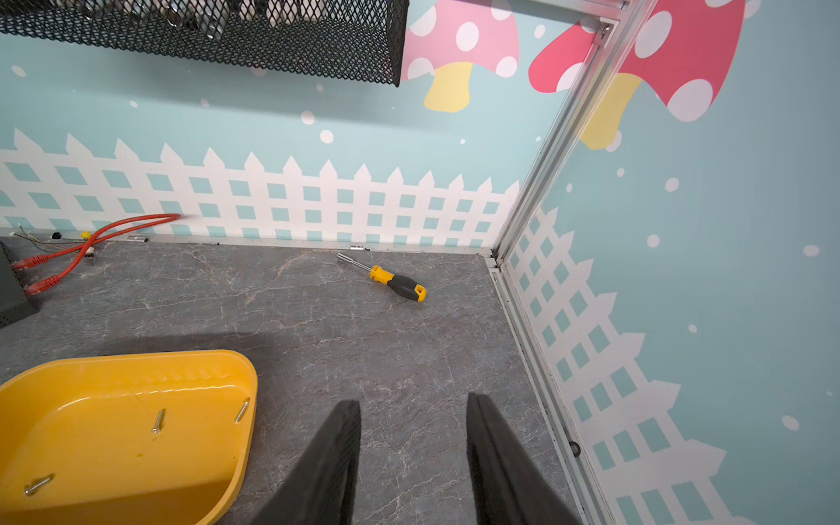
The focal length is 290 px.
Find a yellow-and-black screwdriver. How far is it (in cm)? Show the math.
Position in the image: (404, 285)
Endpoints: (338, 258), (426, 295)
Apparent span = √((426 - 338)² + (295 - 258)²) = 95 px
Physical span ≈ 18.8 cm
Depth = focal length × physical span / apparent span = 290 × 18.8 / 95 = 57.4 cm
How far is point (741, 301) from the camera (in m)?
0.29
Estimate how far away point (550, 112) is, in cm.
51.2
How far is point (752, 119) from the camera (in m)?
0.29
